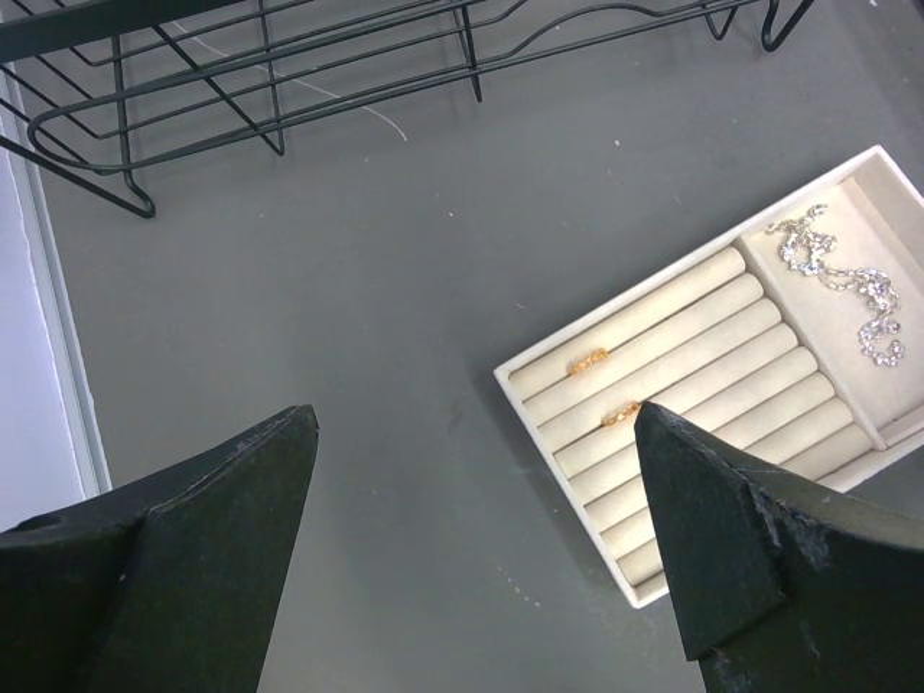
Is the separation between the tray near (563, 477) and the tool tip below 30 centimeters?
yes
